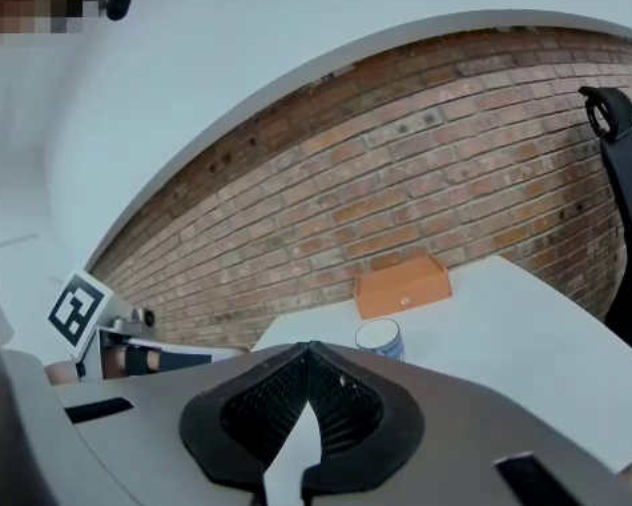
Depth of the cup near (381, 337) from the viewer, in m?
I'd estimate 0.310m.
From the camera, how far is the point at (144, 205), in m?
It's 0.825m away.
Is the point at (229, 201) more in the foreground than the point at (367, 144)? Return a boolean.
False
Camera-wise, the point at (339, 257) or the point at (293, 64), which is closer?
The point at (293, 64) sits closer.
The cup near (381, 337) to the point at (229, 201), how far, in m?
Looks like 0.655m.
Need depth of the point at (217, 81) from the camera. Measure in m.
Approximately 0.437m.
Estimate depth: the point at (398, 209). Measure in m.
I'd estimate 0.559m.
